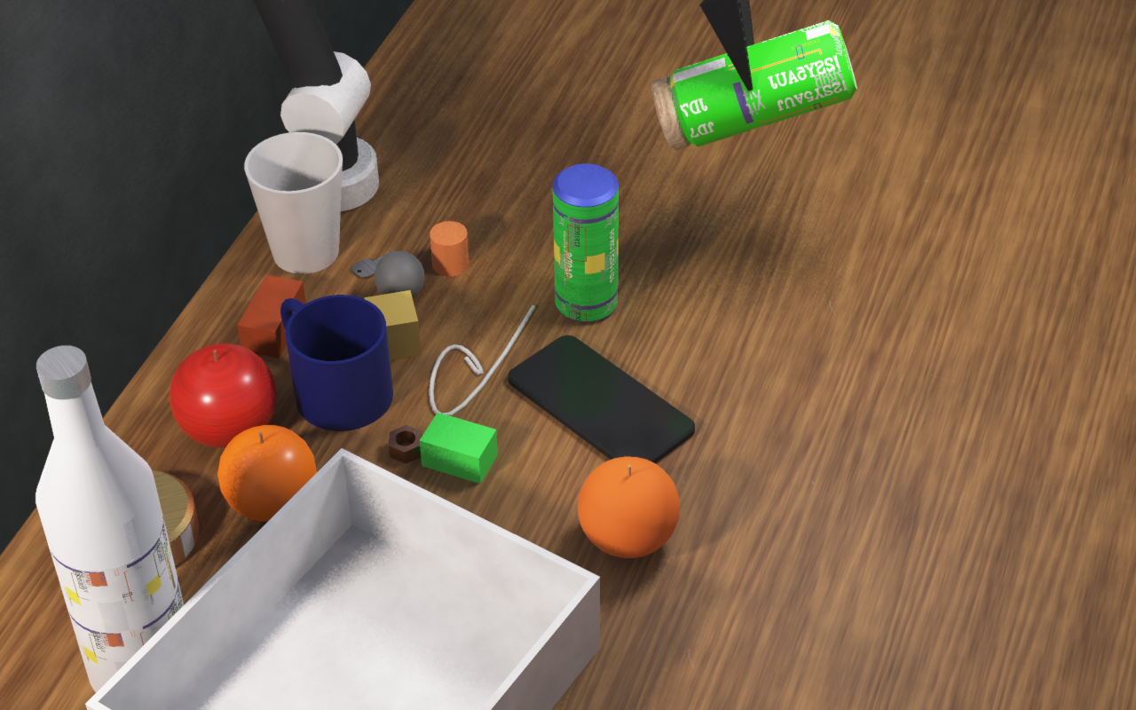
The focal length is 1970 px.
Estimate how far from the lens the mug @ (339, 382) is. [m]
Answer: 1.53
Estimate how far from the lens the surface at (663, 267) is. [m]
Answer: 1.71
Estimate how far from the lens the surface at (245, 209) is. [m]
Answer: 2.47
